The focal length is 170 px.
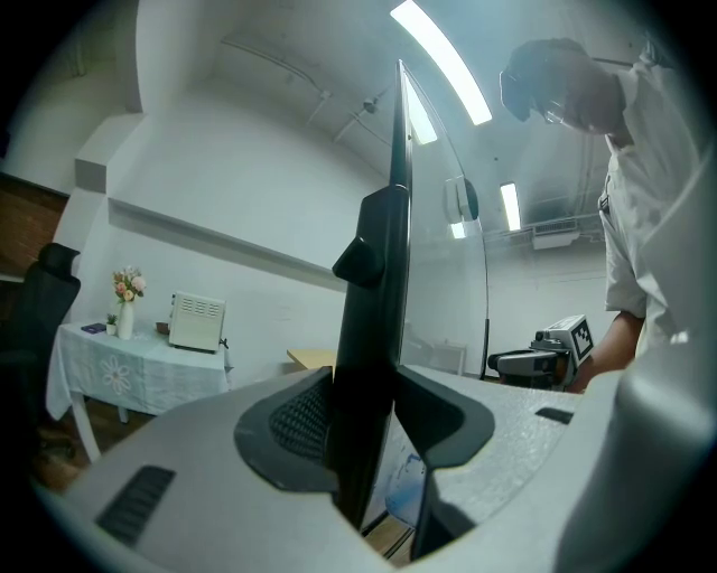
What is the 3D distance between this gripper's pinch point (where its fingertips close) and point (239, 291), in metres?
1.422

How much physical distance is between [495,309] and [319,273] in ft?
13.081

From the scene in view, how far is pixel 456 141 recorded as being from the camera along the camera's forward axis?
1.661 m

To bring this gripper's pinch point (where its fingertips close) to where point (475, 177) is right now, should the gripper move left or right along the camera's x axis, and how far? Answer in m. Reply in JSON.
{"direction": "right", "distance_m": 1.825}

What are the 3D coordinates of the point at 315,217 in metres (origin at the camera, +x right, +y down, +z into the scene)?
(-0.442, -0.656, 1.564)

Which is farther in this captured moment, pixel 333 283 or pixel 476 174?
pixel 476 174

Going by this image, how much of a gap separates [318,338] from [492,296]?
4011mm

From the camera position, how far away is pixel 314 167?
155.4 centimetres

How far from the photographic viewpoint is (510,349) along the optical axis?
2.879m

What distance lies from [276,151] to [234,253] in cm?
105.6

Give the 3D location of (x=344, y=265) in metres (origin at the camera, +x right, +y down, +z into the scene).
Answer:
(-0.009, -0.010, 0.091)

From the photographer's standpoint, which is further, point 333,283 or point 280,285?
point 333,283

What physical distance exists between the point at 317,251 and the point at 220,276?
2.836ft

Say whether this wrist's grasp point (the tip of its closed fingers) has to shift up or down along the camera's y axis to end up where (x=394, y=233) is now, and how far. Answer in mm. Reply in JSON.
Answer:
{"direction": "up", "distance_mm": 84}

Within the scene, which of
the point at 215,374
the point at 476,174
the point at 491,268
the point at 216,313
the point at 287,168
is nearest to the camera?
the point at 215,374

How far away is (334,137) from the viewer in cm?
166.9

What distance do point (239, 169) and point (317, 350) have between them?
1.756m

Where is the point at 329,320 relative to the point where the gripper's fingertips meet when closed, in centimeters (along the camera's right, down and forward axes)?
(-32.1, 31.6, 158.1)

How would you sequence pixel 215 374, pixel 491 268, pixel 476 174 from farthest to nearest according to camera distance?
1. pixel 491 268
2. pixel 476 174
3. pixel 215 374

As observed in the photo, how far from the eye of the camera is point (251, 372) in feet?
3.812

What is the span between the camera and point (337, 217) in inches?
68.39

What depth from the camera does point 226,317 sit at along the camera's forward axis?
3.551 ft

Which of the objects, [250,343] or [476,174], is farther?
[476,174]

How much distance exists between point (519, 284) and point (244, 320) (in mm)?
4904

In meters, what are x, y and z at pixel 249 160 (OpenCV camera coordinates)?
(-0.967, -1.081, 1.120)

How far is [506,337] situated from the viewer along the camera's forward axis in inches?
118.09

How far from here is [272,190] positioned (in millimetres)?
1284
